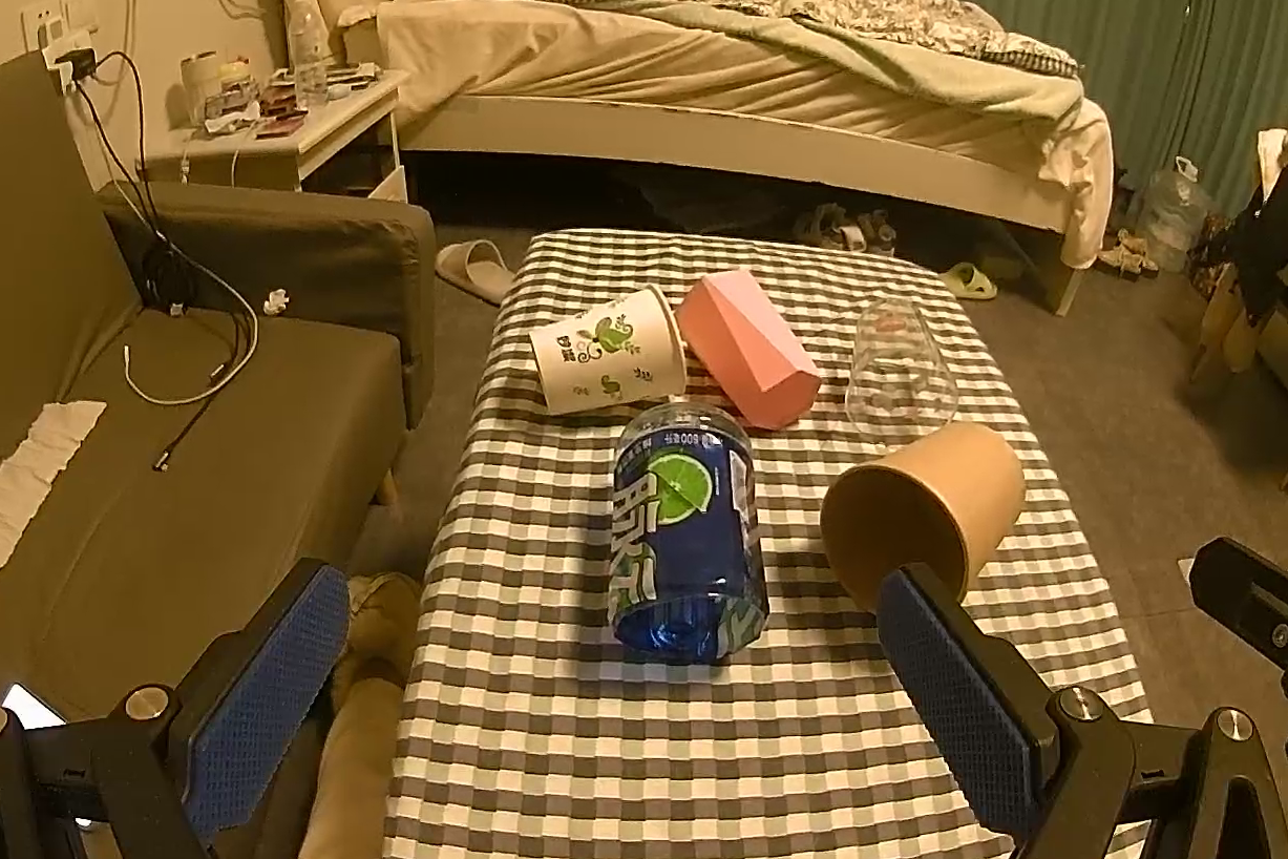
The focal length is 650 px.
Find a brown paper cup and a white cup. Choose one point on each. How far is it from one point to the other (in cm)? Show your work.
Brown paper cup: pixel (941, 500), depth ~ 25.1 cm
White cup: pixel (614, 353), depth ~ 36.7 cm
Difference across the image ~ 15.6 cm
Depth difference = 36.7 - 25.1 = 11.6 cm
Total distance = sqrt(difference across the image**2 + depth difference**2) = sqrt(15.6**2 + 11.6**2) = 19.4 cm
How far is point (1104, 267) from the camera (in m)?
1.834
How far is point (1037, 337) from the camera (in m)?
1.440
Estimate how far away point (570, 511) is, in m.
0.344
